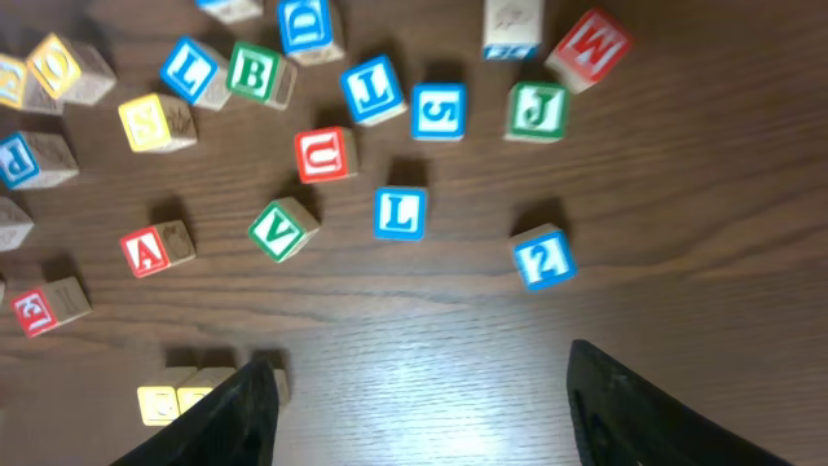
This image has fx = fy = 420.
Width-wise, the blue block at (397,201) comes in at 0.03 metres.
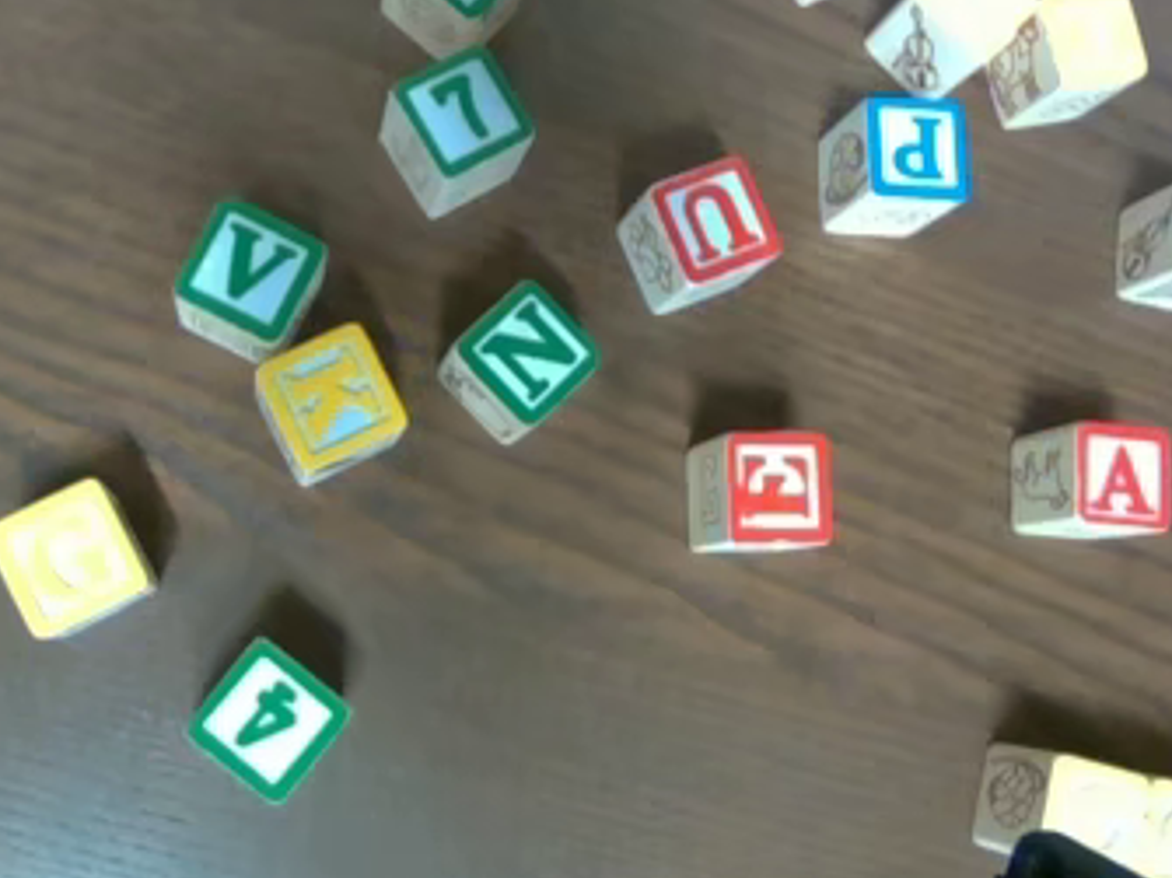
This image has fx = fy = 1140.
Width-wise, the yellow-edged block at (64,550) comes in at 0.03 metres.
